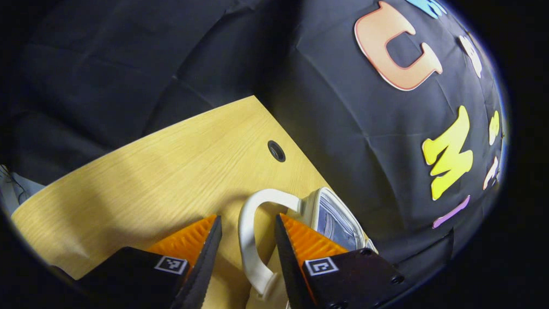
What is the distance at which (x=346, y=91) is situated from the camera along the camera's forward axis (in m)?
0.393

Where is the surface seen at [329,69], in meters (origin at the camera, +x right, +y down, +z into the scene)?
(0.145, -0.235, 0.371)

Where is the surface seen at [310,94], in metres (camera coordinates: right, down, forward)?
(0.094, -0.170, 0.411)

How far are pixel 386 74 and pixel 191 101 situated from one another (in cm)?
56.5

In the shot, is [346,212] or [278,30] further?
[278,30]

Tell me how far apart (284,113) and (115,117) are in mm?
497

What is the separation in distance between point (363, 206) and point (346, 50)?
0.569 m

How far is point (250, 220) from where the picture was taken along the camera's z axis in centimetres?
12.9

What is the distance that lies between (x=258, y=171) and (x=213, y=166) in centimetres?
8.5

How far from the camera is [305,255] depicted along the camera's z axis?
0.083 meters

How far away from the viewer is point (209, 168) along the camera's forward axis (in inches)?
7.22

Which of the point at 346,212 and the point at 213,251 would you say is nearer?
the point at 213,251

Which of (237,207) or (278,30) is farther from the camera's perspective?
(278,30)

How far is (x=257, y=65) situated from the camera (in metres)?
0.396

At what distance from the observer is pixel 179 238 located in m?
0.089

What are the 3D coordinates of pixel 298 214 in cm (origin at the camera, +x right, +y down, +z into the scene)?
(3.0, 8.1, 19.5)

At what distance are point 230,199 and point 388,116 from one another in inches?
18.20

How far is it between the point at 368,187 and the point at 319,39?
0.515 m

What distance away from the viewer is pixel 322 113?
0.430 m

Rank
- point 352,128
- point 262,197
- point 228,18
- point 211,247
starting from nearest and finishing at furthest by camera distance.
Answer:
point 211,247 → point 262,197 → point 228,18 → point 352,128

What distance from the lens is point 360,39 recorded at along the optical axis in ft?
1.042

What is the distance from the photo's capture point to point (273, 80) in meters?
0.412

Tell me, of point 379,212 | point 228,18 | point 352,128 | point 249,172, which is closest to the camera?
point 249,172
